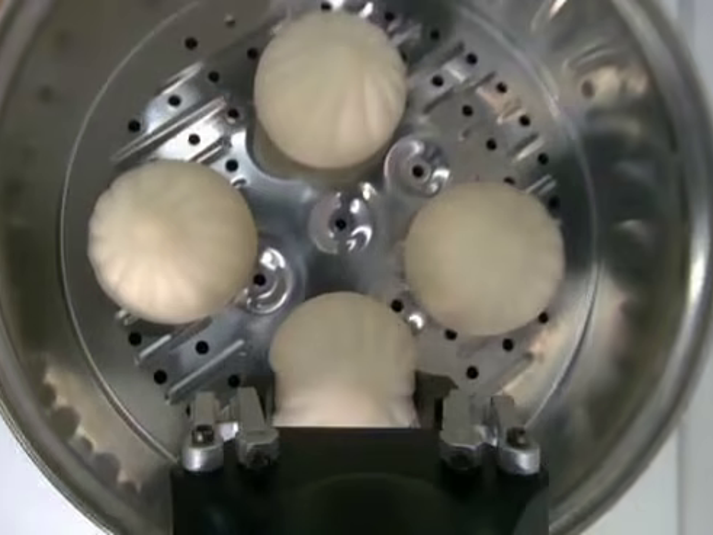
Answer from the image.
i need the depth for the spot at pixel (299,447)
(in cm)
About 15 cm.
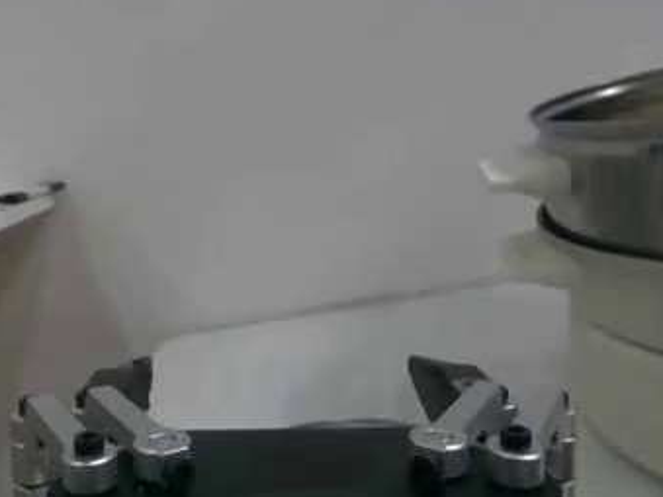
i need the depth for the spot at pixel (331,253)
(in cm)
About 77 cm.
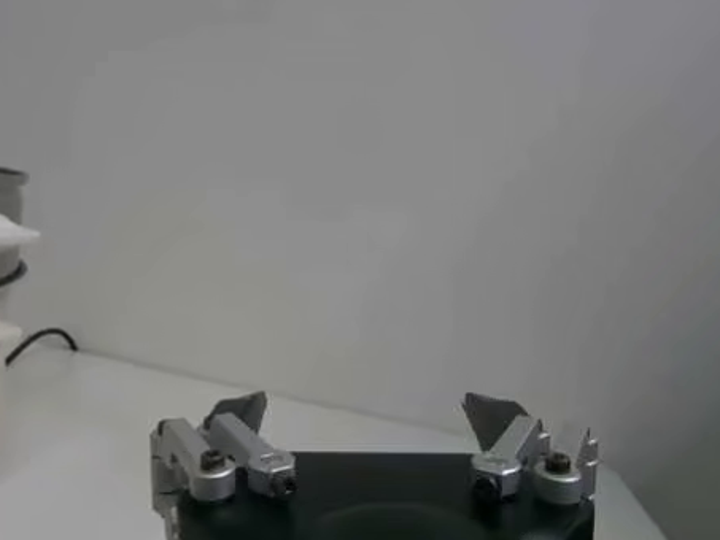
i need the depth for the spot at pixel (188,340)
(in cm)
About 62 cm.
